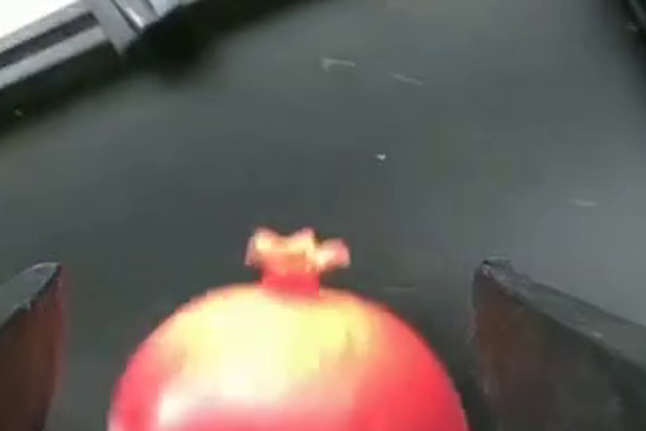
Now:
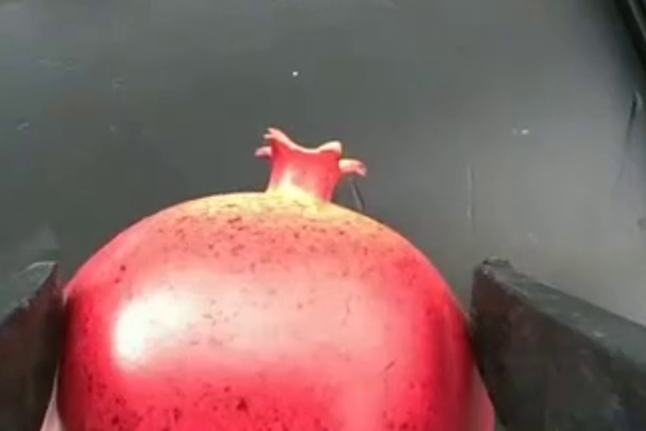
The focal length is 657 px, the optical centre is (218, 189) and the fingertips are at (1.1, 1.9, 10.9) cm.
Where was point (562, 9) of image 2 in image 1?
[614, 97]
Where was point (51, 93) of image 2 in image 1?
[169, 178]
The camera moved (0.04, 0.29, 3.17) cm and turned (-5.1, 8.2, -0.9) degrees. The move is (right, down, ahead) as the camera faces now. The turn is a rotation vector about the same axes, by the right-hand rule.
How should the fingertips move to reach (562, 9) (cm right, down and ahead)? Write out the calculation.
Match in image 1: (614, 97)
Lens distortion: small
Without the rotation = (614, 97) rotated by (5.1, -8.2, 0.9) degrees = (502, 50)
Parallax in x = 502 - 562 = -60 px
Pixels from centre = 502 - 218 = 284 px
Depth = (focal length * move right - pixels from centre * move ahead) / parallax = (657 * 0.04 - 284 * 3.17) / (-60) = (26.28 - 900.28) / (-60) = -874 / (-60) = 14.6 cm
Right of the camera = (x - centre x) * depth / focal length = (562 - 218) * 14.6 / 657 = 7.6 cm
Down from the camera = (y - centre y) * depth / focal length = (9 - 189) * 14.6 / 657 = -4.0 cm
From the fingertips = (right, down, depth) - fingertips = (7.6, -4.0, 14.6) - (1.1, 1.9, 10.9) = (6.5, -5.9, 3.7) cm
Between the fingers? no
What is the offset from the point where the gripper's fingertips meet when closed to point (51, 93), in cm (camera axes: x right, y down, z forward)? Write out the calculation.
Match in image 1: (169, 178)
Lens distortion: small
Without the rotation = (169, 178) rotated by (5.1, -8.2, 0.9) degrees = (73, 117)
Parallax in y = 117 - 93 = 24 px
Pixels from centre = 117 - 189 = -72 px
Depth = (focal length * move down - pixels from centre * move ahead) / parallax = (657 * 0.29 - (-72) * 3.17) / 24 = (190.53 - (-228.24)) / 24 = 418.77 / 24 = 17.4 cm
Right of the camera = (x - centre x) * depth / focal length = (51 - 218) * 17.4 / 657 = -4.4 cm
Down from the camera = (y - centre y) * depth / focal length = (93 - 189) * 17.4 / 657 = -2.5 cm
From the fingertips = (right, down, depth) - fingertips = (-4.4, -2.5, 17.4) - (1.1, 1.9, 10.9) = (-5.5, -4.4, 6.5) cm
Between the fingers? no
